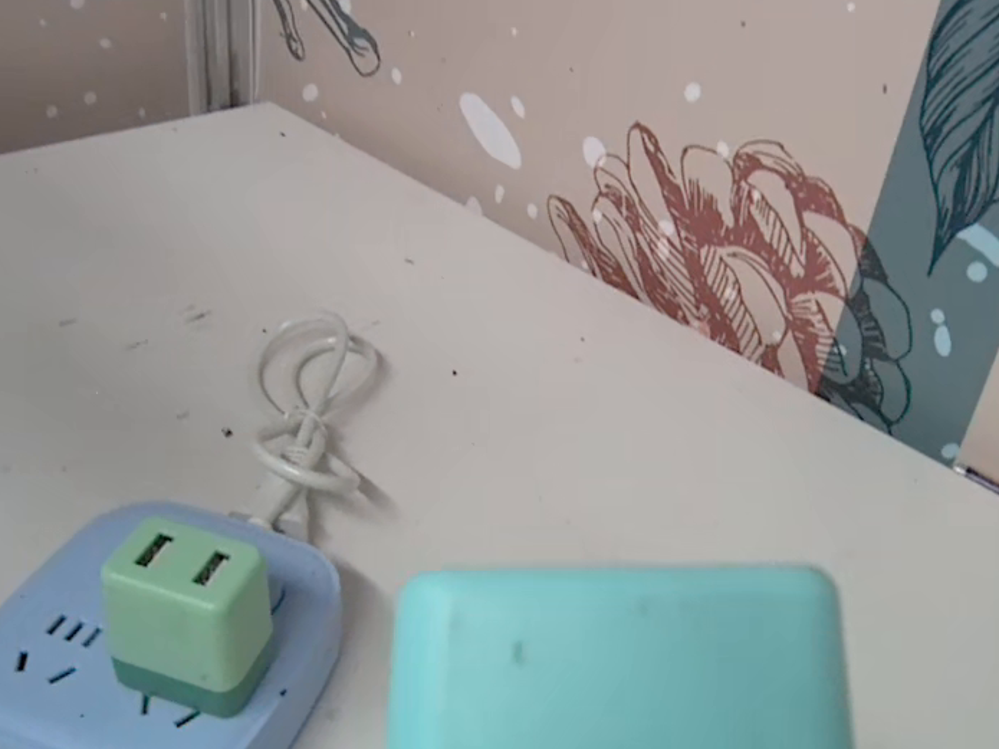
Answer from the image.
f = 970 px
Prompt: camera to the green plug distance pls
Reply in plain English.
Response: The picture puts the green plug at a depth of 27.1cm.

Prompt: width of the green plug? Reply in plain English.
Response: For the green plug, the width is 4.8cm.

